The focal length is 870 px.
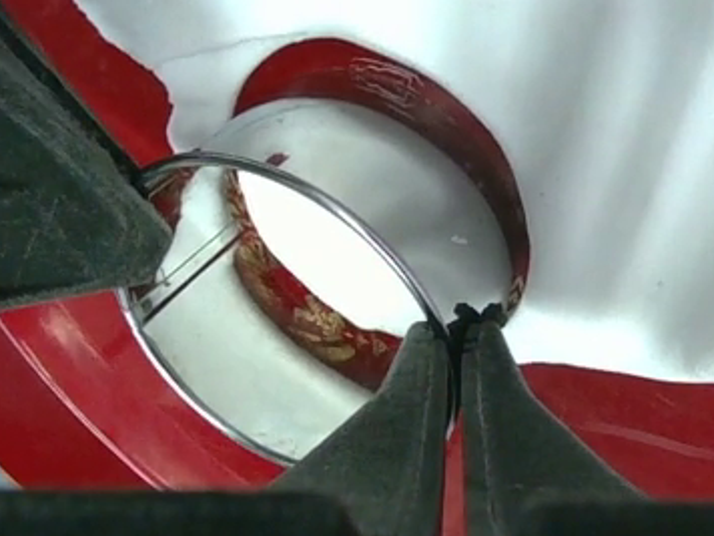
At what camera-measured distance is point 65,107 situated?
13.7 cm

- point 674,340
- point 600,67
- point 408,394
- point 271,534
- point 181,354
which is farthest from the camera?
point 181,354

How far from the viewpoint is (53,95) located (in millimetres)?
124

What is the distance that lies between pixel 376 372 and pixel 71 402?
5.10 inches

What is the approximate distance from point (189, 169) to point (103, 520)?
0.126m

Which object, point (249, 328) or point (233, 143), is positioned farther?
point (249, 328)

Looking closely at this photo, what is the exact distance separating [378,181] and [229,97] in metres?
0.045

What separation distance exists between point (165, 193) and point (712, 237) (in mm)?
95

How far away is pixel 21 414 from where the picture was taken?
267 mm

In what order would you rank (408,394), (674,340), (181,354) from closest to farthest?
1. (408,394)
2. (674,340)
3. (181,354)

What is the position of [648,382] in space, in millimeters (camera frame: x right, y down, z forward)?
(56, 22, 161)

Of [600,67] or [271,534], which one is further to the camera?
[600,67]

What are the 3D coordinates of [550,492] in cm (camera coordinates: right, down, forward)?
(1.7, 2.0, 7.7)

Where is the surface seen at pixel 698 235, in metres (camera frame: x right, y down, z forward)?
(0.055, -0.005, 0.134)

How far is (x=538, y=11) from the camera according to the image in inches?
5.02

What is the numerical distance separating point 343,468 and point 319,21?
92mm

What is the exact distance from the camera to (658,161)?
0.428ft

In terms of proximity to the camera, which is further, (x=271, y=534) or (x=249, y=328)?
(x=249, y=328)

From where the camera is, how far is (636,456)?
0.575ft

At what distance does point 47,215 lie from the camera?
0.135 metres

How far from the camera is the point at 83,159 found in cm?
13.0

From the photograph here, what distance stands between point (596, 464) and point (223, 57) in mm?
115

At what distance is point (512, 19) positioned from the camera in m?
0.130
